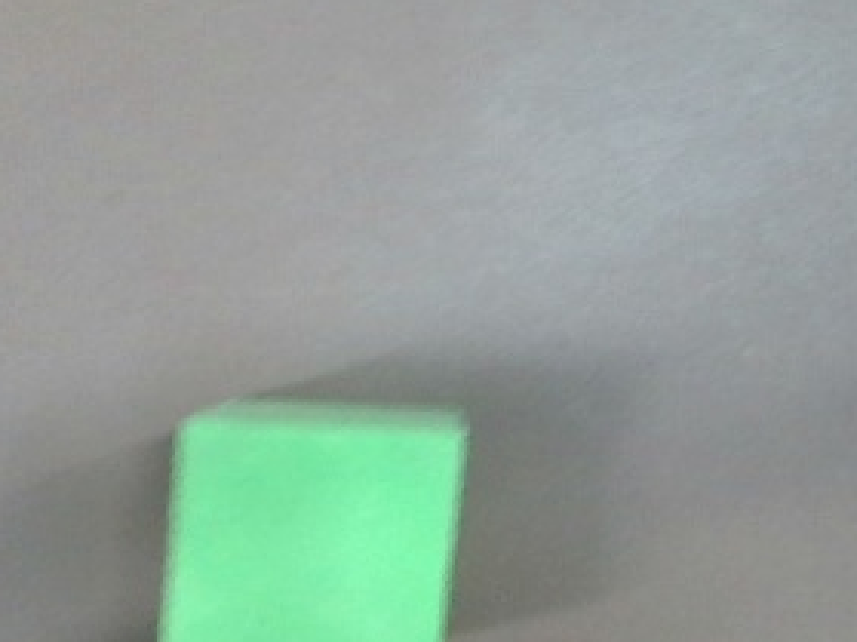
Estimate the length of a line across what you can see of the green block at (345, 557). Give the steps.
Real span ≈ 6.0 cm
Edges: (167, 542), (452, 566)
Span in pixels = √((452 - 167)² + (566 - 542)²) = 286 px
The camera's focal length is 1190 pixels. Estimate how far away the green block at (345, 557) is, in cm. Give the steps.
Distance = focal length × real span / span in pixels = 1190 × 6.0 / 286 = 25.0 cm
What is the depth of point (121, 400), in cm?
30.9
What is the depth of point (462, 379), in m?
0.304
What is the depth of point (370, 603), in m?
0.249
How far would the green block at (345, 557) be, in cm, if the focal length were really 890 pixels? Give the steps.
Distance = focal length × real span / span in pixels = 890 × 6.0 / 286 = 18.7 cm
